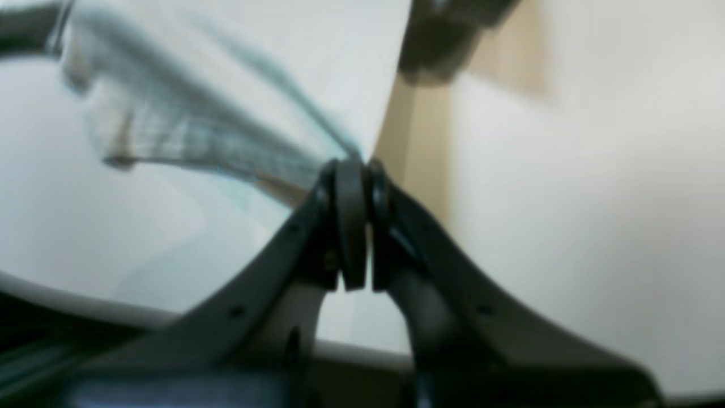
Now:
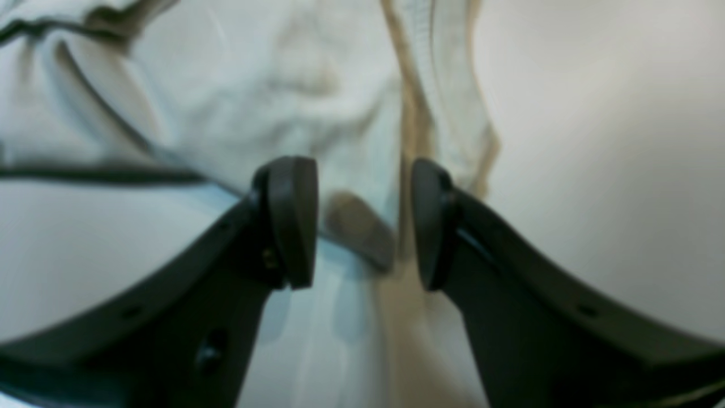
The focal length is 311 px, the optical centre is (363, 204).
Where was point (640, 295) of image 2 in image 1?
[650, 271]
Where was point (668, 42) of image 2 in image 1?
[716, 60]
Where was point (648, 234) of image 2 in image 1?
[668, 220]
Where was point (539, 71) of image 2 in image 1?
[596, 60]
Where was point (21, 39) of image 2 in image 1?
out of view
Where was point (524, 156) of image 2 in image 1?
[570, 129]
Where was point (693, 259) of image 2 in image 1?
[704, 251]
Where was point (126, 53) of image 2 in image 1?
out of view
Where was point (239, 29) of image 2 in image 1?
out of view
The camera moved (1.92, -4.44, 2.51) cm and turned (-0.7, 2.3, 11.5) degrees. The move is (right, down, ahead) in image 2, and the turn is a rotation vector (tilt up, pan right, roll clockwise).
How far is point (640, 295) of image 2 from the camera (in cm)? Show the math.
In image 1: (650, 271)
Lens distortion: small
Without the rotation = (650, 271) rotated by (0.7, -2.3, -11.5) degrees = (634, 210)
Shift in y = 210 - 295 = -85 px
Pixels from centre = 210 - 204 = 6 px
Depth = (focal length × move down - pixels from centre × move ahead) / shift = (311 × (-4.44) - 6 × 2.51) / (-85) = (-1380.84 - 15.06) / (-85) = -1395.9 / (-85) = 16.4 cm
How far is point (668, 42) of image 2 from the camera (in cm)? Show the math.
In image 1: (716, 60)
Lens distortion: too large to triangulate
Estimated depth ≈ 17.8 cm
